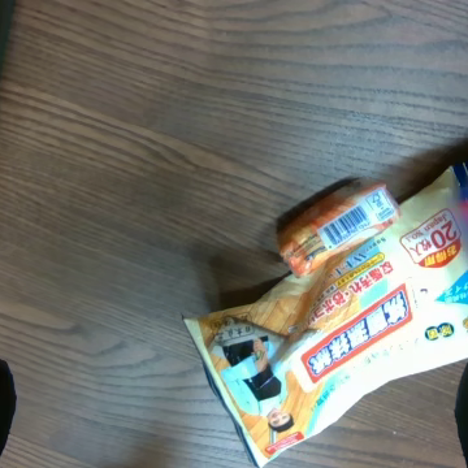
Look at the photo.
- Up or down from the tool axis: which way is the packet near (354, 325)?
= down
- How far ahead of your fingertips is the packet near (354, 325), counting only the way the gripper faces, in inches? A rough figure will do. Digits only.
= 6
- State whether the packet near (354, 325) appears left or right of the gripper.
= right
